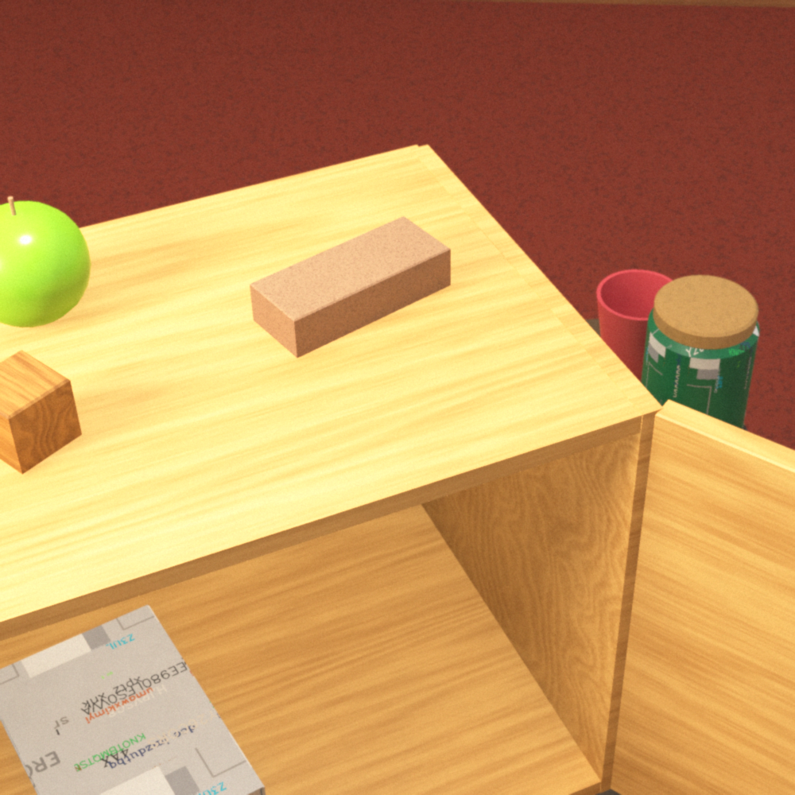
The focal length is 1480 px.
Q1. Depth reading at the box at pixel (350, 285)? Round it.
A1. approximately 77 centimetres

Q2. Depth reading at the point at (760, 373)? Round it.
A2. approximately 245 centimetres

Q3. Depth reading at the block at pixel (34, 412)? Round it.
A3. approximately 69 centimetres

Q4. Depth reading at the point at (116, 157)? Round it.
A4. approximately 302 centimetres

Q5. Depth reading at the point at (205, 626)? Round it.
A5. approximately 103 centimetres

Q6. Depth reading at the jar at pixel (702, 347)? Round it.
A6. approximately 108 centimetres

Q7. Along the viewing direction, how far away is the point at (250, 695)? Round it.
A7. approximately 98 centimetres

